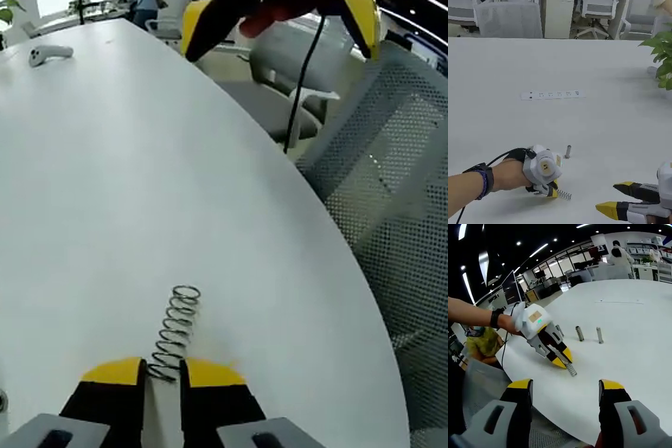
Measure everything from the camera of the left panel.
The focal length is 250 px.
The 3D distance between the spring at x=176, y=328 and pixel x=70, y=152 comes to 192 millimeters.
The 3D distance between pixel x=8, y=281 and pixel x=229, y=347 comes to 149 millimeters.
The 3D distance between pixel x=222, y=371 and pixel x=224, y=225 comes to 105 millimeters.
The 3D distance between pixel x=158, y=366 and pixel x=137, y=370 comes to 28 millimeters.
Between the spring at x=176, y=328 and pixel x=224, y=225, the one that comes first in depth is the spring at x=176, y=328.
Given pixel x=222, y=371 and pixel x=158, y=366, the farther one from the lens is pixel x=158, y=366.
